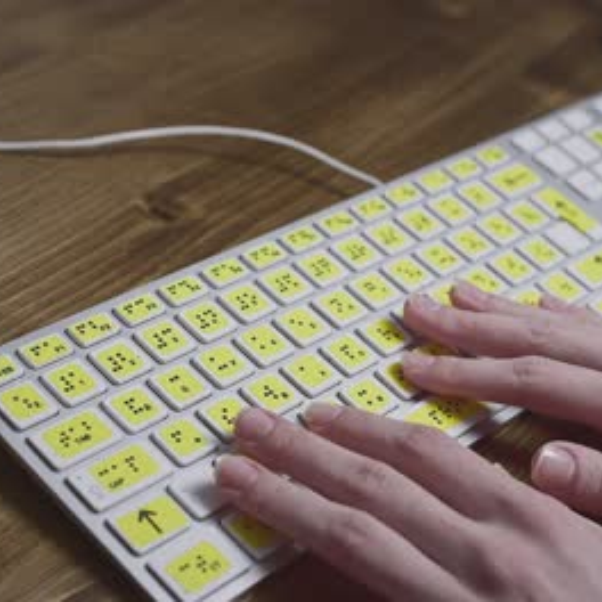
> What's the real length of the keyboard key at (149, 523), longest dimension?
0.8 inches.
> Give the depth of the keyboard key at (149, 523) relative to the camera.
18.7 inches.
